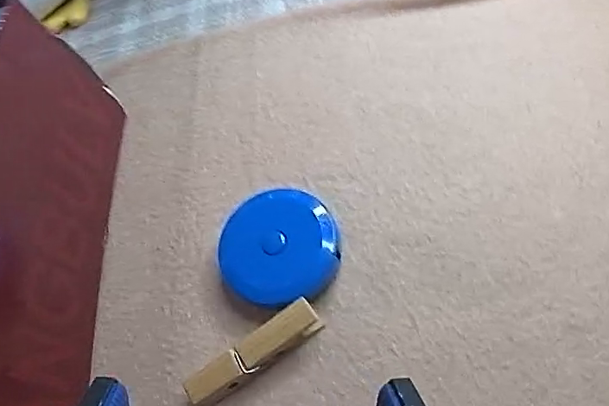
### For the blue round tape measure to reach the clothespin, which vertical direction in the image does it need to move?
down

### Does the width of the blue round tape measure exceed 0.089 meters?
no

